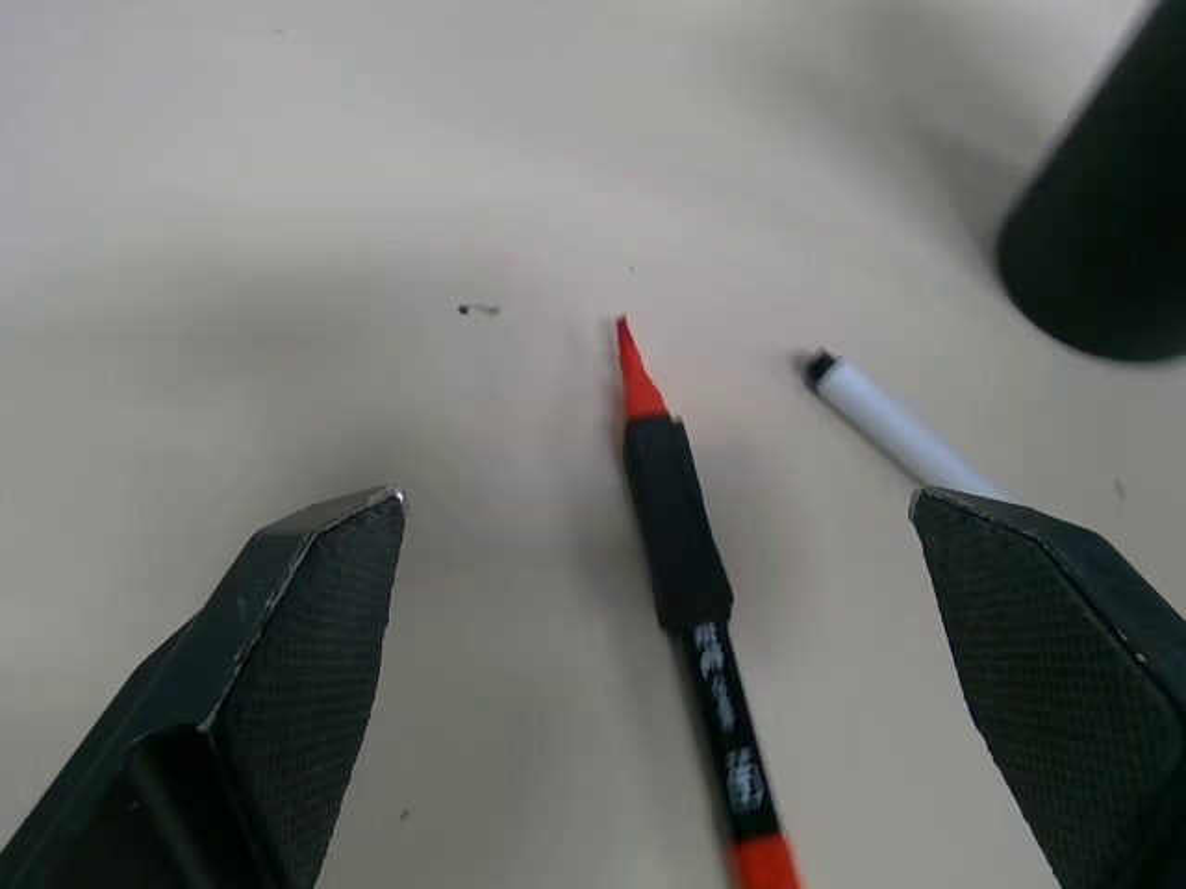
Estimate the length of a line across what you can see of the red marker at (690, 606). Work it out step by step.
Physical size ≈ 1.4 cm
Edges: (656, 615), (732, 597)
Size in the image = √((732 − 656)² + (615 − 597)²) = 78 px
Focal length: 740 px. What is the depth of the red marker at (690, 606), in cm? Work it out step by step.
Distance from the camera = focal length × physical size / size in the image = 740 × 1.4 / 78 = 13.3 cm
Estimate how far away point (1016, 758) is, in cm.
7.7
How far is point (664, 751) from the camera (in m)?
0.128
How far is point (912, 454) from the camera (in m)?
0.159
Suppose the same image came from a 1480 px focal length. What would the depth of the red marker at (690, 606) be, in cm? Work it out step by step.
Distance from the camera = focal length × physical size / size in the image = 1480 × 1.4 / 78 = 26.6 cm
